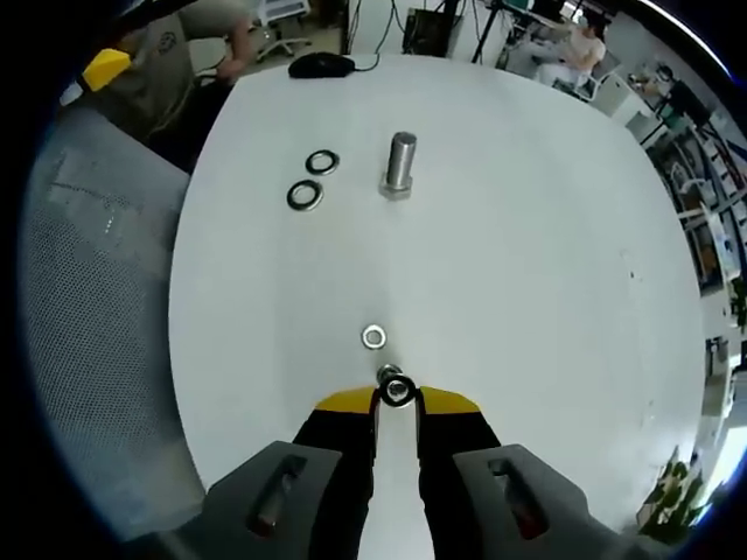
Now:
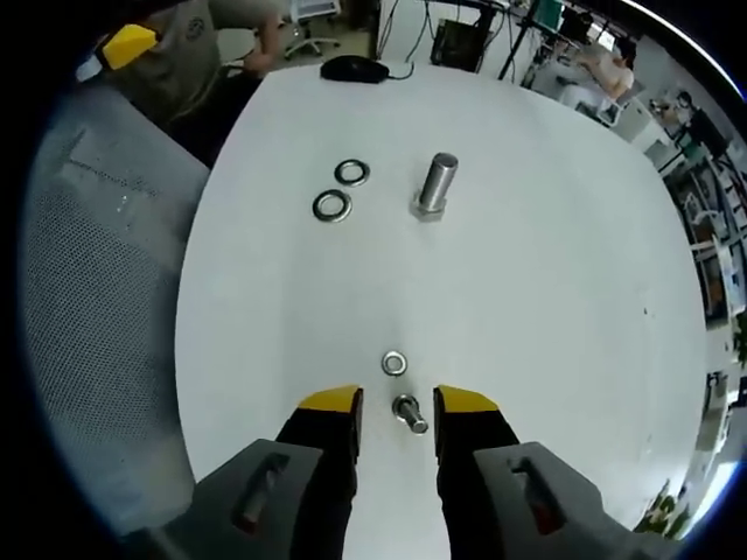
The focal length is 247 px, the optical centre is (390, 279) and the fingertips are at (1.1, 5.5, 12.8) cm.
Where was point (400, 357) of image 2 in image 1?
[380, 331]
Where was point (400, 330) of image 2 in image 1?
[378, 306]
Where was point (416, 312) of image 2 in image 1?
[391, 286]
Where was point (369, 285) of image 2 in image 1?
[344, 265]
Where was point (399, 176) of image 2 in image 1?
[368, 160]
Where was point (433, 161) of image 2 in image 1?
[393, 140]
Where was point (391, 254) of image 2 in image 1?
[363, 234]
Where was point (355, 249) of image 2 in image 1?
[329, 232]
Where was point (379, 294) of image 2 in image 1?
[355, 273]
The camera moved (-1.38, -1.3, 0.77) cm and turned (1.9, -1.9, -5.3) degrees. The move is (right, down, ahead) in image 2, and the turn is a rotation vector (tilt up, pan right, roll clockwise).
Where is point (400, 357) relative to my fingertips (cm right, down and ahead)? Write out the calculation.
Match in image 1: (380, 331)
Lens distortion: too large to triangulate
Depth ≈ 18.0 cm
Right of the camera ≈ 0.7 cm
Down from the camera ≈ 6.0 cm
From the fingertips = (right, down, depth) - fingertips = (0.7, 6.0, 18.0) - (1.1, 5.5, 12.8) = (-0.4, 0.5, 5.2) cm
If I closed now, would that point be between the fingertips? no
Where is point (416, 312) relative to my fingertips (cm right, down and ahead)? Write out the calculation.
Match in image 1: (391, 286)
Lens distortion: small
Corrected for the turn = (391, 286) rotated by (-1.9, 1.9, 5.3) degrees = (398, 295)
Shift in x = 398 - 416 = -18 px
Pixels from centre = 398 - 390 = 8 px
Depth = (focal length * move right - pixels from centre * move ahead) / shift = (247 * (-1.38) - 8 * 0.77) / (-18) = (-340.86 - 6.16) / (-18) = -347.02 / (-18) = 19.3 cm
Right of the camera = (x - centre x) * depth / focal length = (416 - 390) * 19.3 / 247 = 2.0 cm
Down from the camera = (y - centre y) * depth / focal length = (312 - 279) * 19.3 / 247 = 2.6 cm
From the fingertips = (right, down, depth) - fingertips = (2.0, 2.6, 19.3) - (1.1, 5.5, 12.8) = (0.9, -2.9, 6.5) cm
If I closed now, would that point be between the fingertips? no
